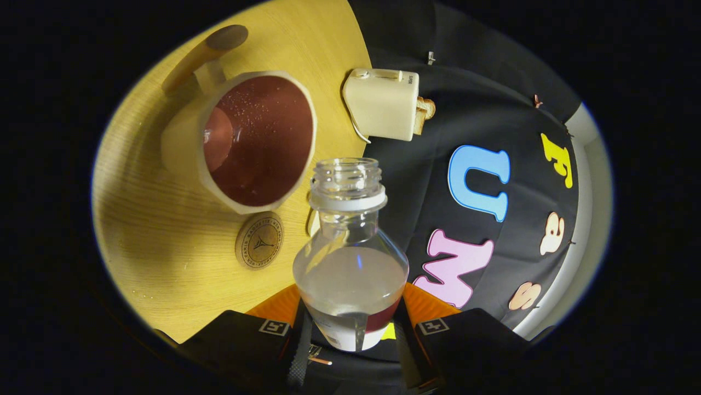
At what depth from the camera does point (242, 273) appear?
0.184 meters

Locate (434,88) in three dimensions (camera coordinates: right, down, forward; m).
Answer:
(0.368, -0.622, 0.608)

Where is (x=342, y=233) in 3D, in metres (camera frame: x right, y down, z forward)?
(-0.006, 0.015, 0.081)

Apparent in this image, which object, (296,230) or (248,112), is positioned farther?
(296,230)

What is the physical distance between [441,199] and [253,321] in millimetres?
643

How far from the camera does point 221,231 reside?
14.7 centimetres

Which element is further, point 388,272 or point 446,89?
point 446,89

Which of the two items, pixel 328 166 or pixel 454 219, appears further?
pixel 454 219

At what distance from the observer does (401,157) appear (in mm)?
623

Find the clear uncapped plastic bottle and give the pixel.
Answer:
(351, 263)

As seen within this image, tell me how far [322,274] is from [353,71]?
41.9 centimetres

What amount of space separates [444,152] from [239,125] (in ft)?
2.189

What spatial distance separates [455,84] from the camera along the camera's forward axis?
0.584 metres

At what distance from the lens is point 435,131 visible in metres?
0.604

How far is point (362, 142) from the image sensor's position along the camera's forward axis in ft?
1.893

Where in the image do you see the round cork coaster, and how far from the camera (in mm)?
[259,240], 206 mm

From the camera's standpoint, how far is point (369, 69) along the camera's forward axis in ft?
0.880

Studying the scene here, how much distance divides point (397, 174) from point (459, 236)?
13.65 inches

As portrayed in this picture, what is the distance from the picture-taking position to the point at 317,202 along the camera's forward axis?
78 mm

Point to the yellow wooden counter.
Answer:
(159, 219)
